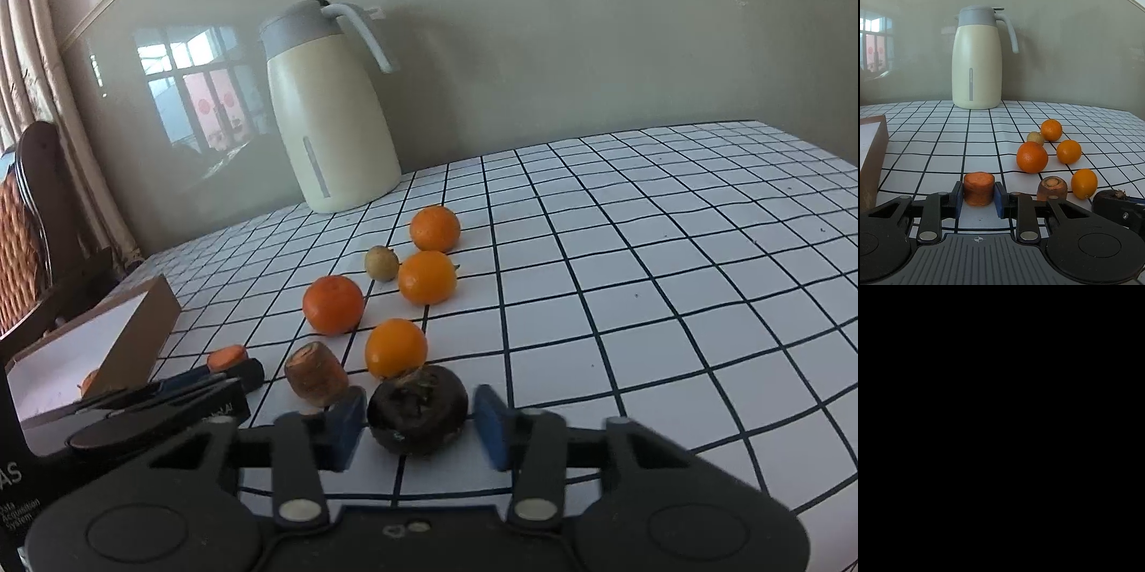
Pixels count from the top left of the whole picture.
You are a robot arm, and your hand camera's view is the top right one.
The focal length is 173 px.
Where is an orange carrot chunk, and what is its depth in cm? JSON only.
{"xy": [978, 188], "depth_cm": 13.9}
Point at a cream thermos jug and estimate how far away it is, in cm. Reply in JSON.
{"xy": [976, 61], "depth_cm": 37.2}
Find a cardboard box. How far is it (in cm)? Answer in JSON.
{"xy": [870, 161], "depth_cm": 15.8}
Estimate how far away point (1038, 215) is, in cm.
8.9
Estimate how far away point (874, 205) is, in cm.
14.2
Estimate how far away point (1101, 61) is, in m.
0.472
